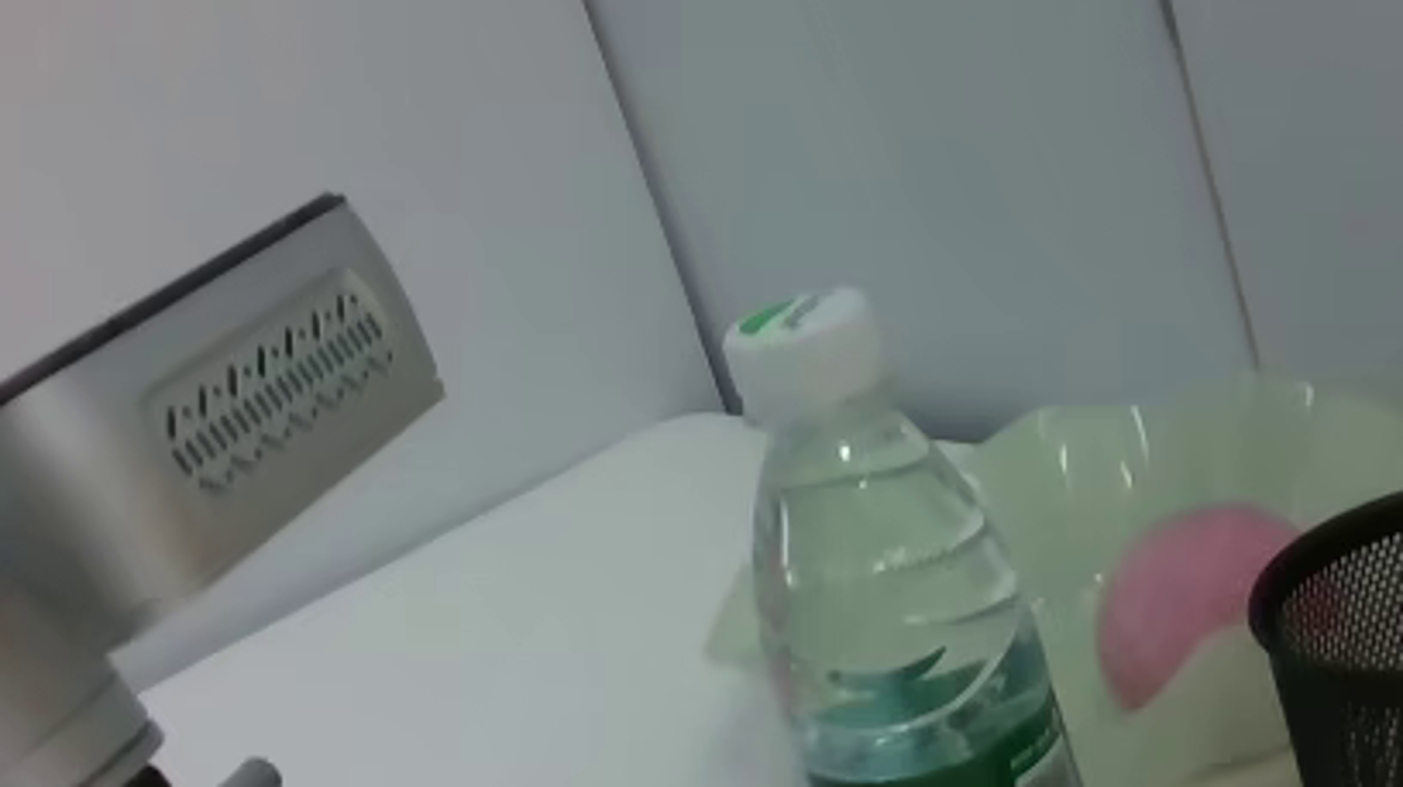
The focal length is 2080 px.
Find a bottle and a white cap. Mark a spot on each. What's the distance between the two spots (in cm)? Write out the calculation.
Bottle: at (909, 675), depth ≈ 43.7 cm
White cap: at (802, 352), depth ≈ 41.9 cm
Offset in the image plane ≈ 7.0 cm
Depth offset = 43.7 - 41.9 = 1.8 cm
Distance = √(offset in the image plane² + depth offset²) = √(7.0² + 1.8²) = 7.2 cm
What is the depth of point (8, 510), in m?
0.331
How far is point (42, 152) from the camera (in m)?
0.866
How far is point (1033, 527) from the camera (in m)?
0.688
